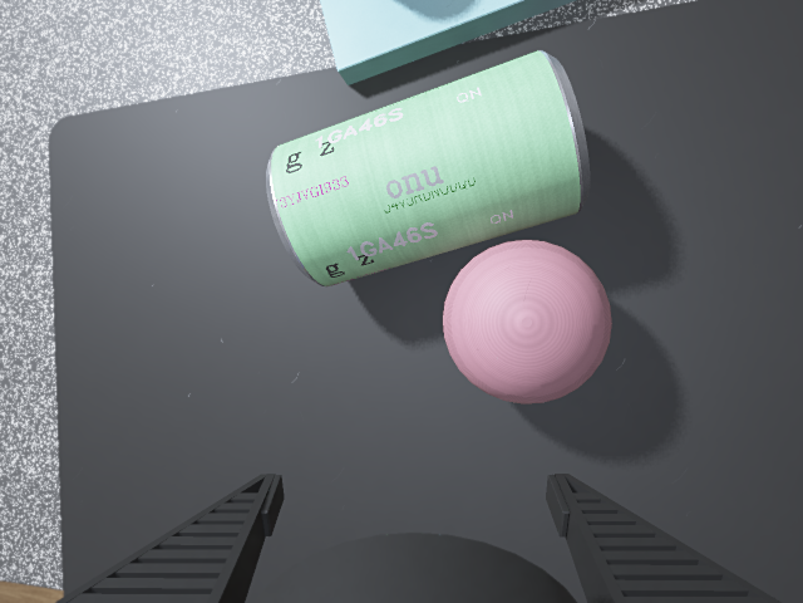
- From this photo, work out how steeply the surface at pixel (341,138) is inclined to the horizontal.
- 31 deg
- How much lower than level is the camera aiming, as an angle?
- 77 deg
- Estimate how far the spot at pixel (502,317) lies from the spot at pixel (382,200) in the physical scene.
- 6.3 centimetres
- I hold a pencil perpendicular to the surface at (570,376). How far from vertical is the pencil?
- 50 deg
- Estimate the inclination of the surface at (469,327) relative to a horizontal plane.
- 37 deg
